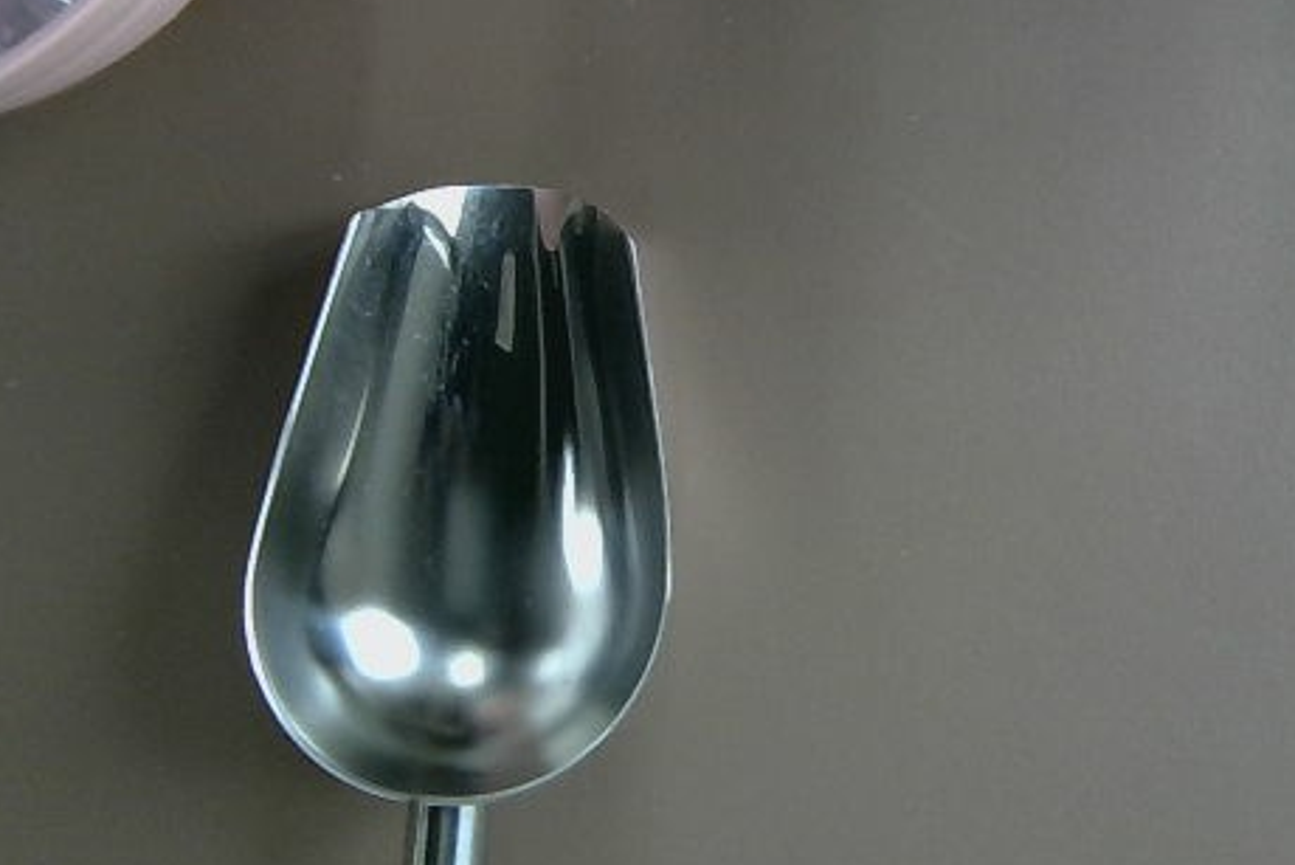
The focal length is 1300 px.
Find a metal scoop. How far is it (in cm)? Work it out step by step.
Pixel: (460, 556)
Edge pixels: (255, 549), (654, 644)
Apparent size = sqrt((654 - 255)^2 + (644 - 549)^2) = 410 px
Physical size: about 9.6 cm
Distance from the camera = focal length * physical size / apparent size = 1300 * 9.6 / 410 = 30.4 cm
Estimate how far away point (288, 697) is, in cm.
29.8
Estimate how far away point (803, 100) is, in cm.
34.0
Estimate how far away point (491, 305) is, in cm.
32.2
